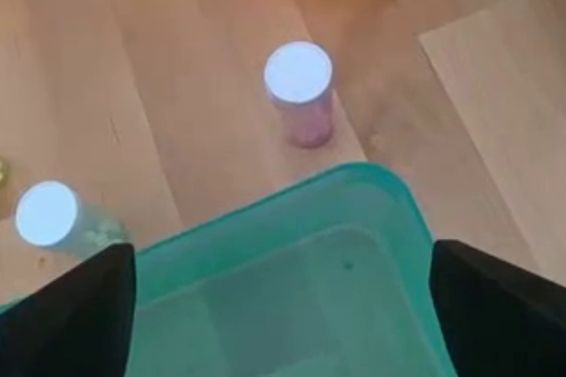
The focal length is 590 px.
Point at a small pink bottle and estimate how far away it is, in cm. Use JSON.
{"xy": [300, 69], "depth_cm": 23.0}
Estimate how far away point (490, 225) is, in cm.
26.0
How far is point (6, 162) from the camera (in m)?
0.314
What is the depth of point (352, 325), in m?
0.258
